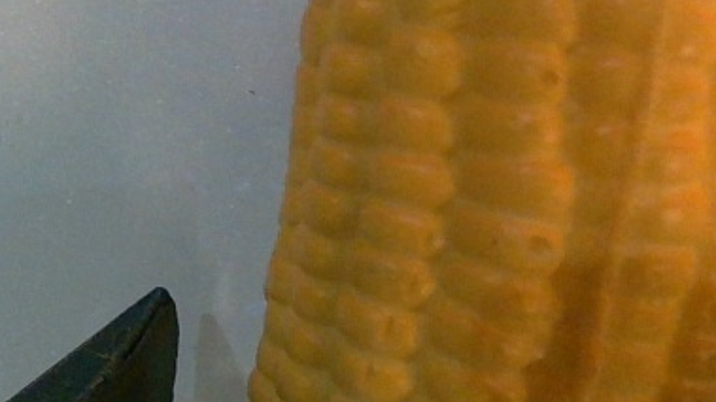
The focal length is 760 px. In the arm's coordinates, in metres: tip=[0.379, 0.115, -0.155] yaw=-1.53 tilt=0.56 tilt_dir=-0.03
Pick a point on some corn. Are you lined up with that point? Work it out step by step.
Corn: pixel (573, 185)
Going straight down, the gripper lands at: (480, 324)
Gap right in the picture ≈ 0.002 m
Gap up in the picture ≈ 0.019 m
Picture right, in the arm's axes = (cos(yaw), sin(yaw)) = (cos(-1.53), sin(-1.53)) = (0.041, -0.999)
Picture up, in the arm's axes = (-sin(yaw), cos(yaw)) = (0.999, 0.041)
Move = gap right · picture right + gap up · picture up = 0.002 · (0.041, -0.999) + 0.019 · (0.999, 0.041) = (0.019, -0.001) m
Goal = tip + move = (0.379, 0.115) + (0.019, -0.001) = (0.398, 0.114) m
Length of the move = √(0.019² + (-0.001)²) = 0.019 m
Lined up (within 0.02 m)? 0.019 < 0.02, so yes
